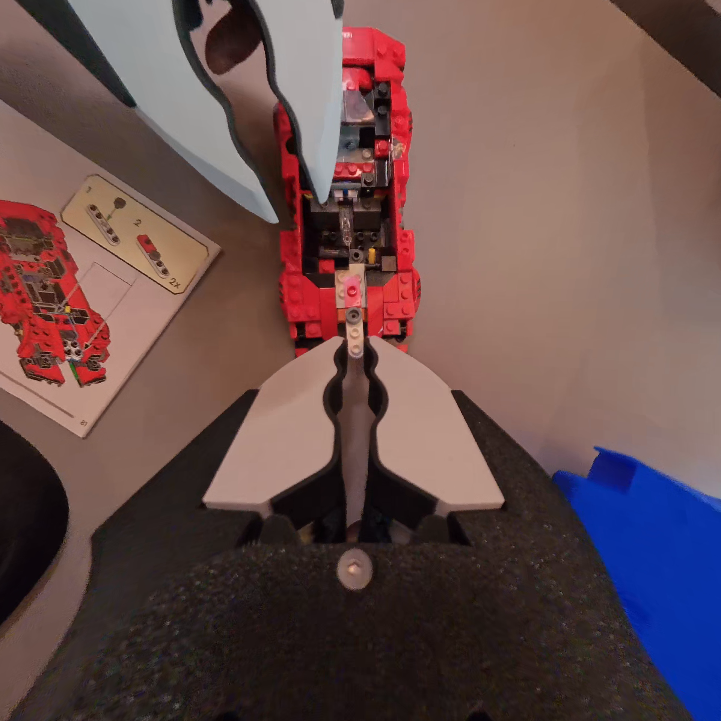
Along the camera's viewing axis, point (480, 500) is 2.5 inches out.
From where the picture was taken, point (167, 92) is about 3.7 inches away.
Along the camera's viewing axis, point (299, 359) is 4.3 inches out.
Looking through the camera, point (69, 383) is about 6.4 inches away.
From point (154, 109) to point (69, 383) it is 5.7 inches.
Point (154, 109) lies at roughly 3.7 inches from the camera.
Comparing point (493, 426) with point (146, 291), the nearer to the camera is point (493, 426).
